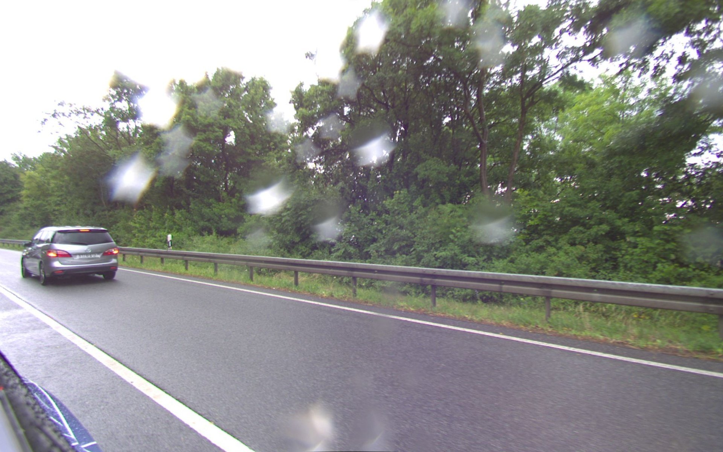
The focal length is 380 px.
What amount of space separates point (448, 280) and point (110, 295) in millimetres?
7547

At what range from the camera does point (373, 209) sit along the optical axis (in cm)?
1271

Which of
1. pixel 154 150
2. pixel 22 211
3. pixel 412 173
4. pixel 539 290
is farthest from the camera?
pixel 22 211

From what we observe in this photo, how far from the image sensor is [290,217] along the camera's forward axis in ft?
45.0

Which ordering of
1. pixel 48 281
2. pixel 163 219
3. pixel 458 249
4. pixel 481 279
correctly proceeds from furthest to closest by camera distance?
1. pixel 163 219
2. pixel 48 281
3. pixel 458 249
4. pixel 481 279

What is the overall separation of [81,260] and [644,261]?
40.9 feet

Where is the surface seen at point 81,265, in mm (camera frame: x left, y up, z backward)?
(6806, -979, -9317)

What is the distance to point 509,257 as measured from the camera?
28.7 ft

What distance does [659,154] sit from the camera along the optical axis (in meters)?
8.05

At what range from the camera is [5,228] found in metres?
43.6

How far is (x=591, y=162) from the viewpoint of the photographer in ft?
34.2

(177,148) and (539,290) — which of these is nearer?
(539,290)

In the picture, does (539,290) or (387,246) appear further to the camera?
(387,246)

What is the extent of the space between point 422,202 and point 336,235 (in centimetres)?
493

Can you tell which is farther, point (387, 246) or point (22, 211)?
point (22, 211)

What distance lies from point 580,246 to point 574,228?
1524 mm

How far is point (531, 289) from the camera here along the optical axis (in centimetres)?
583

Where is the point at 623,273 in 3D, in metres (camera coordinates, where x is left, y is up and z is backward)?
(-5.24, -0.92, -7.34)

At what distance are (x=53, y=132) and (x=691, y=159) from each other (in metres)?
33.0

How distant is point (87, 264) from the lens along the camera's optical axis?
9445 mm

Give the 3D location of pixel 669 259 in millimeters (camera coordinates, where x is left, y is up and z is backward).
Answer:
(-5713, -615, -6849)

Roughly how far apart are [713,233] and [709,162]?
3.04 m

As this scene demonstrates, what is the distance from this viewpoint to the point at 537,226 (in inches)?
357
